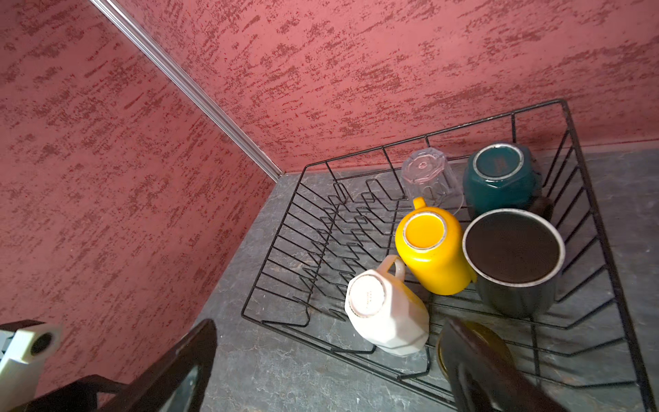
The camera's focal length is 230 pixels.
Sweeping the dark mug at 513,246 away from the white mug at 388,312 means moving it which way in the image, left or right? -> right
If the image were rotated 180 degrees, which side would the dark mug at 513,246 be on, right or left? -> left
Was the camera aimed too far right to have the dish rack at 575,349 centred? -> no
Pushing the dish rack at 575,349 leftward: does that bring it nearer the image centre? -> yes
